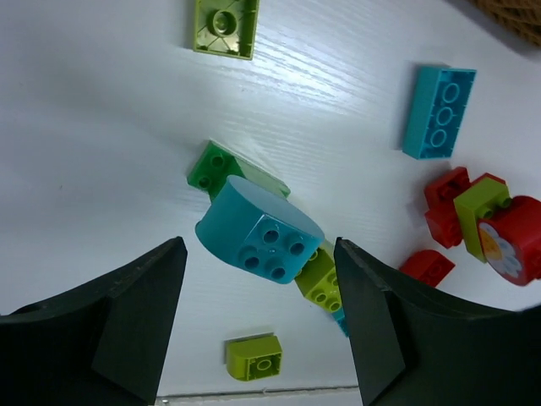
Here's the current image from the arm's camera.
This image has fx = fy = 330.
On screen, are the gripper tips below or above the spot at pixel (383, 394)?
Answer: In the photo, the gripper tips are above the spot at pixel (383, 394).
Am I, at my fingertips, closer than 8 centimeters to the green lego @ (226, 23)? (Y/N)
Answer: N
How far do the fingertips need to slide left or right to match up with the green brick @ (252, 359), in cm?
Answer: 1.2 centimeters to the left to line up with the green brick @ (252, 359).
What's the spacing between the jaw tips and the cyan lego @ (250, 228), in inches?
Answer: Estimated at 0.4 inches.
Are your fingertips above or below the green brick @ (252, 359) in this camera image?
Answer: In the camera image, the fingertips are above the green brick @ (252, 359).
